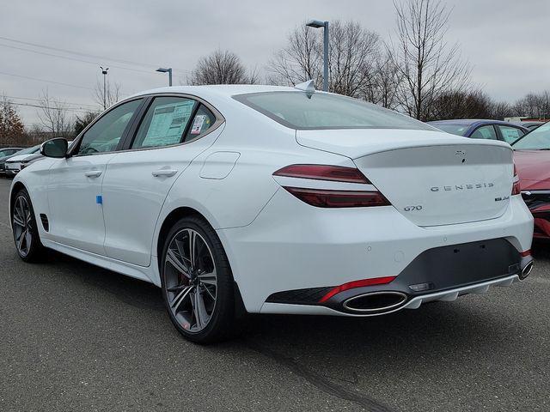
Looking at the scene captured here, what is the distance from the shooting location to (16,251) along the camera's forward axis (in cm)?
598

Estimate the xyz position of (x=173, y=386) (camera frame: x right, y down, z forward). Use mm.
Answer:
(-478, 850, 2695)

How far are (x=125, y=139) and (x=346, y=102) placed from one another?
158cm

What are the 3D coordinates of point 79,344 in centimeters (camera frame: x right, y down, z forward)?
(-111, 79, 326)

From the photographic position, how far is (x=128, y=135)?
4.07 m

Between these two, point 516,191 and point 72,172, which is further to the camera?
point 72,172

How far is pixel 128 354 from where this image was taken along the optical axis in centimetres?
309

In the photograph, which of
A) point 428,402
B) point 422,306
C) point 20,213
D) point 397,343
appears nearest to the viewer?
point 428,402

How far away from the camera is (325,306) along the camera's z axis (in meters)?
2.59

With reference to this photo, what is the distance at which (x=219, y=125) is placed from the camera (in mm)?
3314

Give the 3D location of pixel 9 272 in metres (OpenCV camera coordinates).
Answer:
(-2.36, 0.59, 5.10)

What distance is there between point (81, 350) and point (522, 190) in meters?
4.00

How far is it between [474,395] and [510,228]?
0.92m

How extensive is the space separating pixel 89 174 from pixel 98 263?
25.8 inches

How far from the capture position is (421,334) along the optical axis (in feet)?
10.9

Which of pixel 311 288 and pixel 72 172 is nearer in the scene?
pixel 311 288

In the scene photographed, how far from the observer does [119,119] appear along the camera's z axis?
4.34m

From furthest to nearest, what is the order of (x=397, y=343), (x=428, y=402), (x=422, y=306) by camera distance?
(x=422, y=306) > (x=397, y=343) > (x=428, y=402)

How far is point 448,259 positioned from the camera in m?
2.72

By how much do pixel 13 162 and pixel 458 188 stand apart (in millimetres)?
21875

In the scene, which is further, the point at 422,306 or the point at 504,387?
the point at 422,306

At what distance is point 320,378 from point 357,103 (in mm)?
1927

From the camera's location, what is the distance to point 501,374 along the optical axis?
2.77m
